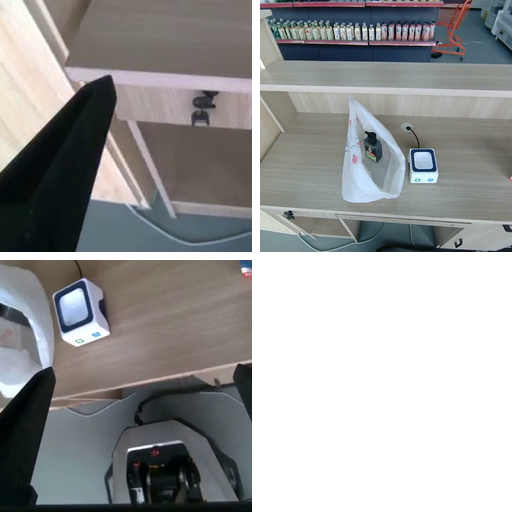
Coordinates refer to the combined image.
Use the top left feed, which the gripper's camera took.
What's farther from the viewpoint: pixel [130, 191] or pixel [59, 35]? pixel [130, 191]
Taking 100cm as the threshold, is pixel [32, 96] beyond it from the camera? no
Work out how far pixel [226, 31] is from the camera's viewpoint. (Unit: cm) around 47.5cm
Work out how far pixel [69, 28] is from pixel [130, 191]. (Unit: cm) around 50.1cm
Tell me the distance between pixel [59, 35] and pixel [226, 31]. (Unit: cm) around 21.4cm
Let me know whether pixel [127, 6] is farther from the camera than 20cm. yes
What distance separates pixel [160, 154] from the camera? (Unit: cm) around 82.3cm
